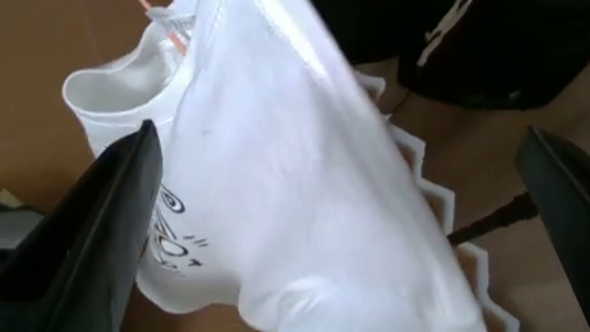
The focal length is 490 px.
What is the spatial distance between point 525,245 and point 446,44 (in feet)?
2.635

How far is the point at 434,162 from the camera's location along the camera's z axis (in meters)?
1.468

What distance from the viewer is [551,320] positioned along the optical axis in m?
1.237

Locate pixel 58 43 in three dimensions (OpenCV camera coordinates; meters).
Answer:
(-0.654, -0.339, 1.359)

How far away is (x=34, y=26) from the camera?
1.358 m

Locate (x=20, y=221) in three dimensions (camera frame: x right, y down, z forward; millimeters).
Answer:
(-541, 110, 968)

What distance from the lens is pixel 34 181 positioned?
121.8 centimetres

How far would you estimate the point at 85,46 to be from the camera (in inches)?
53.99

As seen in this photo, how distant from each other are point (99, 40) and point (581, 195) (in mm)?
1460

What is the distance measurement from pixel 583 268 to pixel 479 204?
1.327m

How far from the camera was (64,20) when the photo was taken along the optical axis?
1.385 m

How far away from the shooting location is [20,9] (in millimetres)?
1368

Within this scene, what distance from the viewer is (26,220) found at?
0.971 m

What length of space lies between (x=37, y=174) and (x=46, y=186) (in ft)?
0.132

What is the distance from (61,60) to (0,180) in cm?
36.4

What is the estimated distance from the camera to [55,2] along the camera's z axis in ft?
4.587

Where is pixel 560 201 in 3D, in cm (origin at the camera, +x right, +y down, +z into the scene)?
(6.6, 0.9, 12.0)
